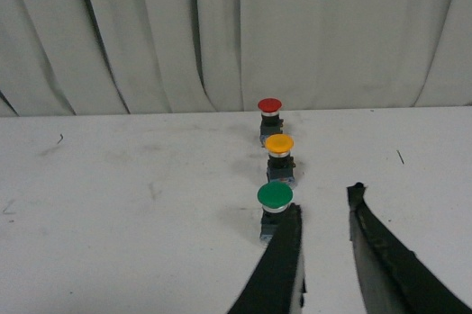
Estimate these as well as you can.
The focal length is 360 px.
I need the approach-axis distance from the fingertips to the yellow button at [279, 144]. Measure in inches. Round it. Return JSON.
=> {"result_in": 13}
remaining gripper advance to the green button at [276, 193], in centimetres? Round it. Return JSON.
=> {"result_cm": 23}
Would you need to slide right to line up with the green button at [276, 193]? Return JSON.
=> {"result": false}
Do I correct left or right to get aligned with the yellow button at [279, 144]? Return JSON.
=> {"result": "left"}
